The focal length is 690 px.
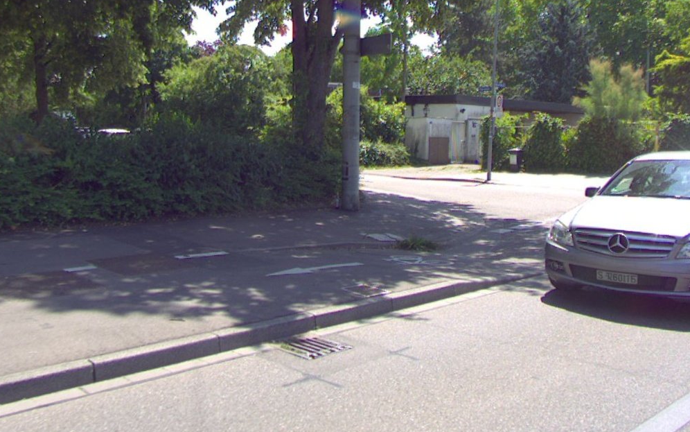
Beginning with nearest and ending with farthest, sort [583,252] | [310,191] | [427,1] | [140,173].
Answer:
[583,252] < [140,173] < [310,191] < [427,1]

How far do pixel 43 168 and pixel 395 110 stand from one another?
2558 cm

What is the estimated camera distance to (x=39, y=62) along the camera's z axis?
2276cm

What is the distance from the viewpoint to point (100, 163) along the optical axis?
9.81 metres

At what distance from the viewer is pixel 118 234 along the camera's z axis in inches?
348

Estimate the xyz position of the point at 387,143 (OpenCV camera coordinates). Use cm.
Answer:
(192, -331, 3279)

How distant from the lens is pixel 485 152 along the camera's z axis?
1220 inches

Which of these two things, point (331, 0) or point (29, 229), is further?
point (331, 0)

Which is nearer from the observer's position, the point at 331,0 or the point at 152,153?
the point at 152,153

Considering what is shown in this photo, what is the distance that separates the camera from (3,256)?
7.01 metres

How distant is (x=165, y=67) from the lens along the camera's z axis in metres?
45.0

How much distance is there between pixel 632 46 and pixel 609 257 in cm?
7493

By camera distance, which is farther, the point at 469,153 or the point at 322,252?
the point at 469,153

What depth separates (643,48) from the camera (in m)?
73.9

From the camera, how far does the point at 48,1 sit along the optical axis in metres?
14.6

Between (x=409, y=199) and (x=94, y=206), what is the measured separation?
831cm

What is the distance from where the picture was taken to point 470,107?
123ft

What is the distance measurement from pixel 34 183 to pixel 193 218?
8.06 feet

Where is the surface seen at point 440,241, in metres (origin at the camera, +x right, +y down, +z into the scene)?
(1.44, 0.36, 10.98)

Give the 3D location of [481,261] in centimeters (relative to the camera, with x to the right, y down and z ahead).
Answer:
(168, 53, 908)

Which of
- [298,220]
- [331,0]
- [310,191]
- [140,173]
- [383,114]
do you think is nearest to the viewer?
[140,173]

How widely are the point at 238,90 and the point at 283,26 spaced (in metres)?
19.0

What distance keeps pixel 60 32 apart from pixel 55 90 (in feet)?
33.0
